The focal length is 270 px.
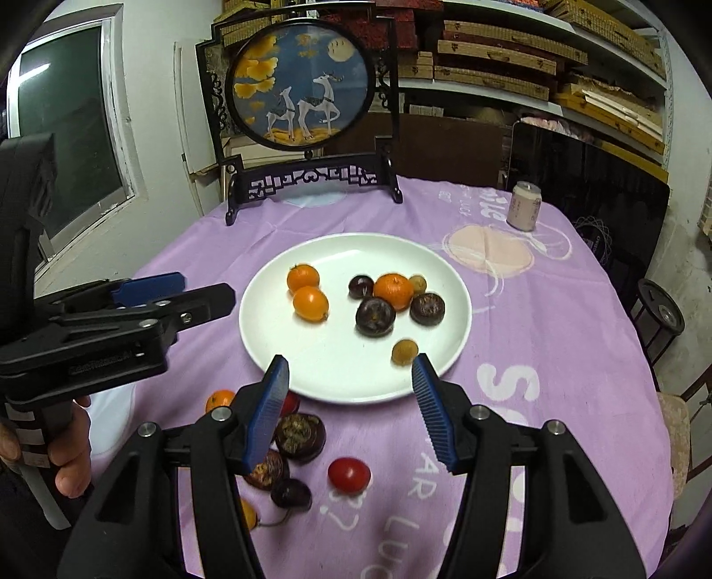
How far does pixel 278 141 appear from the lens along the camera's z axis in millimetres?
507

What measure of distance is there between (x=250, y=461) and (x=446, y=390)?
70mm

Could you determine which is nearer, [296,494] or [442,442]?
[442,442]

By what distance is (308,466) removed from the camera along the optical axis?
0.190m

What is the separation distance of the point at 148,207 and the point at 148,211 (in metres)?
0.023

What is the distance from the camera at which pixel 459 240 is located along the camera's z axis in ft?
1.434

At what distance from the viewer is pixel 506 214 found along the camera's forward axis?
524 mm

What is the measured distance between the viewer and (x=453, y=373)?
0.254 m

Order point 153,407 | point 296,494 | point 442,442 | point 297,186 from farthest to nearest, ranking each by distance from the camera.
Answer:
1. point 297,186
2. point 153,407
3. point 296,494
4. point 442,442

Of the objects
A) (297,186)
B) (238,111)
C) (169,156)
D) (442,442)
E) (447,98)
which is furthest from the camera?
(169,156)

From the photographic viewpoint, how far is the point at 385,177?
606 mm

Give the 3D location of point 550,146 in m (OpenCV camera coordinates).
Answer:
(0.815, -0.596, 0.790)

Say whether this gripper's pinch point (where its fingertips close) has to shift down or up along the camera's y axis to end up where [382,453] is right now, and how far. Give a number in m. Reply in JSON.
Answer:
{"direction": "down", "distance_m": 0.099}

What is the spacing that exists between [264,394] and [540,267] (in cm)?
44.4

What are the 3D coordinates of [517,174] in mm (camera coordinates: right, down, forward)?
(702, -496, 936)

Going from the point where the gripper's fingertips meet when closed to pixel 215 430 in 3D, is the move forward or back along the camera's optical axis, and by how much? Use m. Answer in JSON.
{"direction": "back", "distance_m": 0.064}

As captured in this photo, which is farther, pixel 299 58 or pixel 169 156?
pixel 169 156

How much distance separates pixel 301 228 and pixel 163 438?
46.5cm

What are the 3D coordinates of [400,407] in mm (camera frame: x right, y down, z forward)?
(44, 106, 232)

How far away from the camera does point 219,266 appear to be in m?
0.417

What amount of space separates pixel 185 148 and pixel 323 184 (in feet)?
3.627

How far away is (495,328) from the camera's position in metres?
0.291

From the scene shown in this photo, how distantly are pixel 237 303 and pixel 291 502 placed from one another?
0.835 ft

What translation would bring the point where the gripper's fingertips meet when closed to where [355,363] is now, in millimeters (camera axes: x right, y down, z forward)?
(2, 35, 135)

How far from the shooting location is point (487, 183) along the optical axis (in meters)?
1.060

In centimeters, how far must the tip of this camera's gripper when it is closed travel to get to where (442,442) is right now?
6.4

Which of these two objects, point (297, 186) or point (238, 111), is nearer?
point (238, 111)
